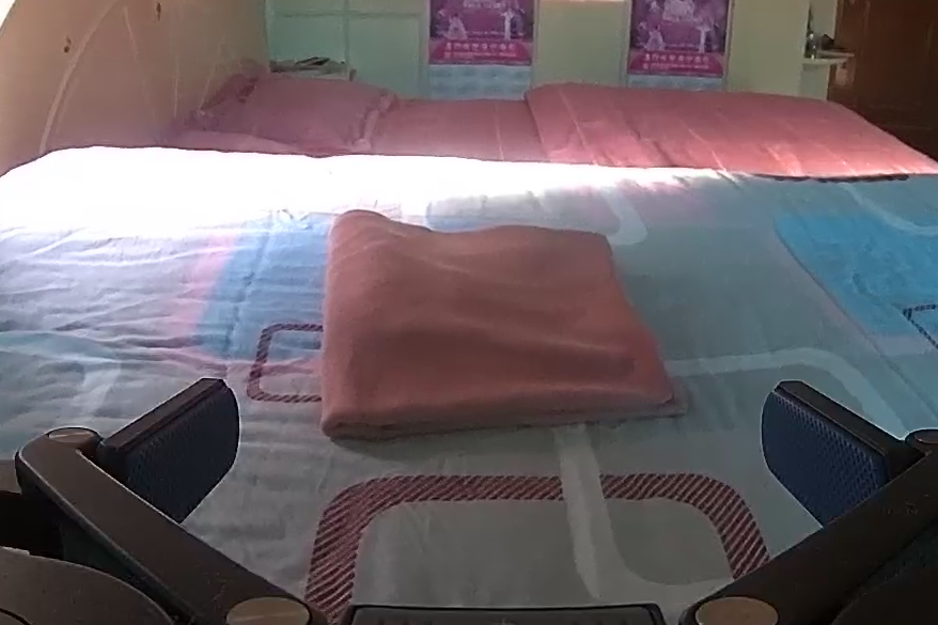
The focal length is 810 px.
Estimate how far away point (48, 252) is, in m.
0.705
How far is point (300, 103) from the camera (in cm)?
222.5
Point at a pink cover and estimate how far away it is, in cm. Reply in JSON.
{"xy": [718, 125], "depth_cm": 209.3}
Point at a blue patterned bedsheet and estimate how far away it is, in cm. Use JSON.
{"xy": [878, 291], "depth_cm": 72.9}
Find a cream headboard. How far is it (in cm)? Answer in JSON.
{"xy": [98, 56], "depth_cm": 137.5}
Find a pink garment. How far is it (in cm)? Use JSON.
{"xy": [483, 328], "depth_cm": 63.1}
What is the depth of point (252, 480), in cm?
46.5
